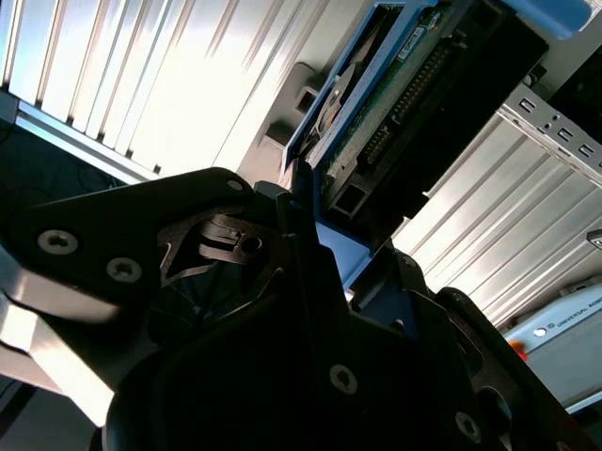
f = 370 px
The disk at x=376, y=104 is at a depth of 130 mm.
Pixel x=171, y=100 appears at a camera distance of 443 mm.
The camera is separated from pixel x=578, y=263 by 522 mm.
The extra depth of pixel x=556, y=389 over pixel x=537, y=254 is 94 mm.
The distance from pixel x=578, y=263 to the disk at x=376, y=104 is 548 mm.
